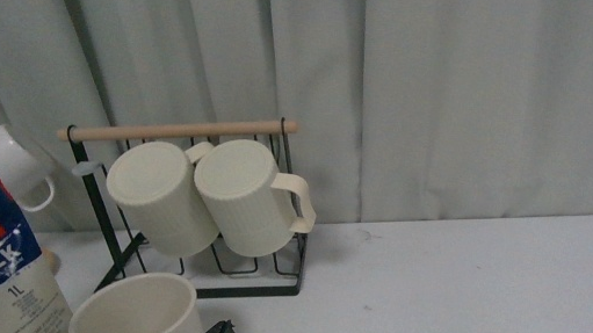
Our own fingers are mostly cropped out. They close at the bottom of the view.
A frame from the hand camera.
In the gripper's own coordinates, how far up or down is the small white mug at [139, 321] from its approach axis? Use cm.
The gripper should go 21.7 cm down.
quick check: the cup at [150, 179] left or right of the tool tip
The cup at [150, 179]? left.
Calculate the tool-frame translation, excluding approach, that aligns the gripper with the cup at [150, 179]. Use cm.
Go 20.4 cm left and 10.6 cm down.
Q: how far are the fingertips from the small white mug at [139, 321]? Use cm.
approx 38.4 cm
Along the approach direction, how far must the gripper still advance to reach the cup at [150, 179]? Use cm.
About 30.1 cm along the axis.
